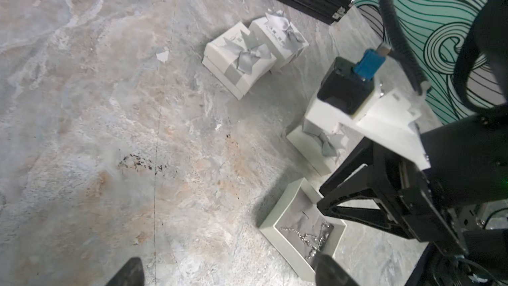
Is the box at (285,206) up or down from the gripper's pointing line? Down.
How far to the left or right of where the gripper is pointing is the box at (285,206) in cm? 6.2 cm to the right.
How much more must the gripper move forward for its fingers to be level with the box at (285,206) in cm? 12.9 cm.
